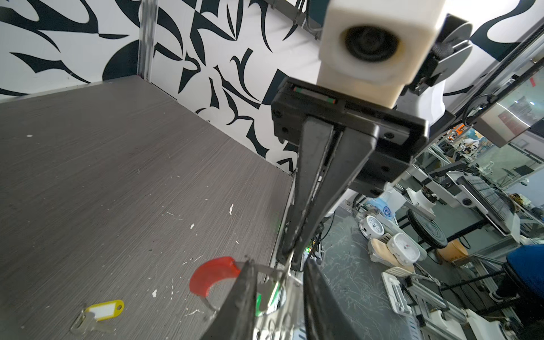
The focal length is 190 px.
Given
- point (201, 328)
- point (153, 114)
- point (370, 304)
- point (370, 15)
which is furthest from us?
point (153, 114)

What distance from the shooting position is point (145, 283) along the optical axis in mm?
343

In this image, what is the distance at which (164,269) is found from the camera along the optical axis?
37.0cm

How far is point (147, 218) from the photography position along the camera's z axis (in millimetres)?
414

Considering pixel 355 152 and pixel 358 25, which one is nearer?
pixel 358 25

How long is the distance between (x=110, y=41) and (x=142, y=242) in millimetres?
622

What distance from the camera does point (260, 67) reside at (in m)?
0.674

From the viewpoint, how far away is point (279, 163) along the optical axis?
84.5 cm

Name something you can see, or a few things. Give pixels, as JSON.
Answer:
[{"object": "red segment", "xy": [214, 275]}]

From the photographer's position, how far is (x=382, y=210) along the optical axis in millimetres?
840

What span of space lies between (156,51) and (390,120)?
902mm

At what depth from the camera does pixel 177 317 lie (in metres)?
0.334

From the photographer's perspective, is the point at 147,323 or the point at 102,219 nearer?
the point at 147,323

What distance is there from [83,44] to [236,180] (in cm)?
57.0

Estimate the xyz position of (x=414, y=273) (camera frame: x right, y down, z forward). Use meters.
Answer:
(0.490, 0.377, 0.687)

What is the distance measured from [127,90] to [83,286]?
583 millimetres

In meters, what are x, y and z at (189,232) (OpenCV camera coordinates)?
(-0.207, 0.151, 0.438)

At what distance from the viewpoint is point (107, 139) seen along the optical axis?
0.494 metres
